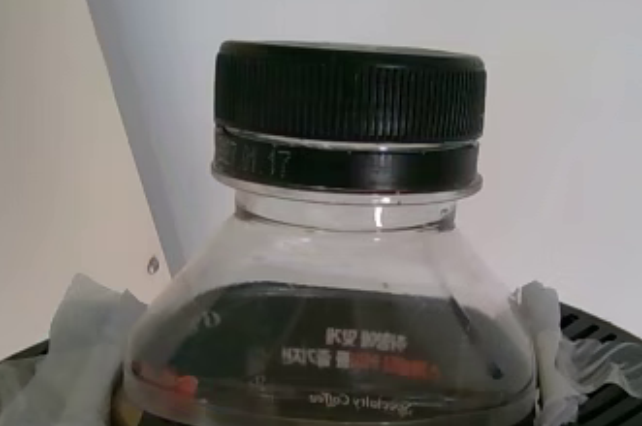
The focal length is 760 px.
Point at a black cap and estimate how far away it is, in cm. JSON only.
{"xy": [340, 119], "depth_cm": 9.2}
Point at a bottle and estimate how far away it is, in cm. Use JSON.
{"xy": [326, 395], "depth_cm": 9.0}
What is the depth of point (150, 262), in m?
0.62
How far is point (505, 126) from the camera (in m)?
0.47
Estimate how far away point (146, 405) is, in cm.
9.5
